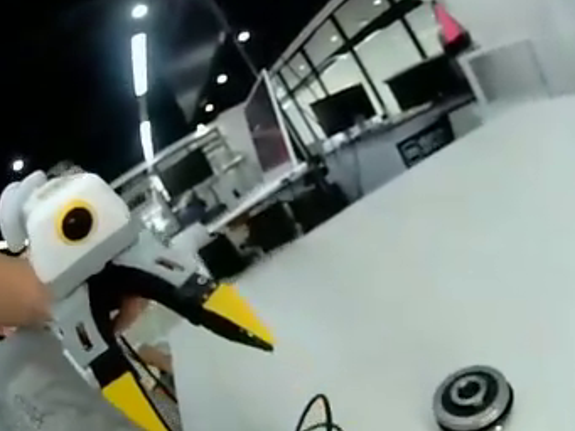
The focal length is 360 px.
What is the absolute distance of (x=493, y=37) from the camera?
1.884 metres

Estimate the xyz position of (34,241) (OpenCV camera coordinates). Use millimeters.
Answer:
(-152, 9, 175)

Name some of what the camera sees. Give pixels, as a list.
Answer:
- black rubber ring (319,421)

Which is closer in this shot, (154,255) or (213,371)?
(154,255)

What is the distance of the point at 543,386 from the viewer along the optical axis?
13.7 centimetres

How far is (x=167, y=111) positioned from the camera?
13.820 feet

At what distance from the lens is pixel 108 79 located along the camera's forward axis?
3029 mm

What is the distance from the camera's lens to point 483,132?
0.795 m

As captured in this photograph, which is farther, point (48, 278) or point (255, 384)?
point (255, 384)

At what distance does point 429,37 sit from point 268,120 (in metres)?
2.897

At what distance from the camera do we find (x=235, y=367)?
0.341m

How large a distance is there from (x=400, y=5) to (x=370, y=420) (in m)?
3.691

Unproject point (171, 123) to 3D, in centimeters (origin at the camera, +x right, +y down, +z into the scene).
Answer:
(-153.6, -124.1, 445.3)

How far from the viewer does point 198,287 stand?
20.9cm

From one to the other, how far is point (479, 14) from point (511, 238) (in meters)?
2.357

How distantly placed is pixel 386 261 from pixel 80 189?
319 mm

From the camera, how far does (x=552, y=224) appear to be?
270 millimetres

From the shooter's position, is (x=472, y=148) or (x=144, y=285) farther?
(x=472, y=148)
